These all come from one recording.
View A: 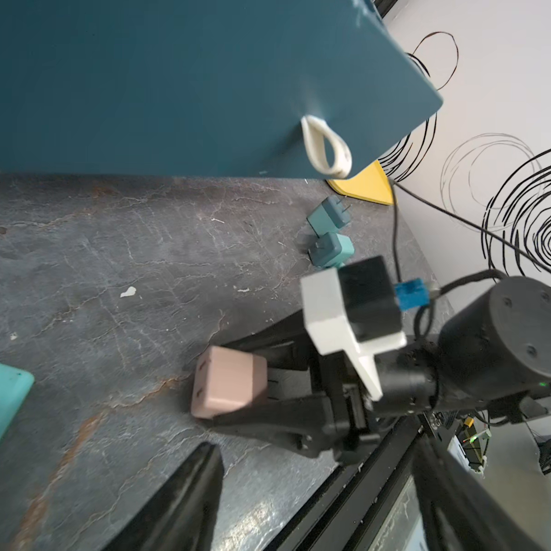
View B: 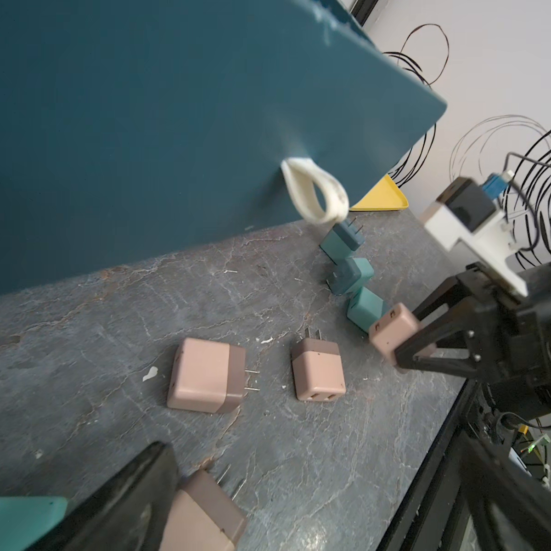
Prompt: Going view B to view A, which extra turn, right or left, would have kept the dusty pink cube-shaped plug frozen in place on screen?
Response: left

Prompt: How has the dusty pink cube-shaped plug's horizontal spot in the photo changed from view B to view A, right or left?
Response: left

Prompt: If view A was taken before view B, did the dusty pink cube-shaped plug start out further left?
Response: yes

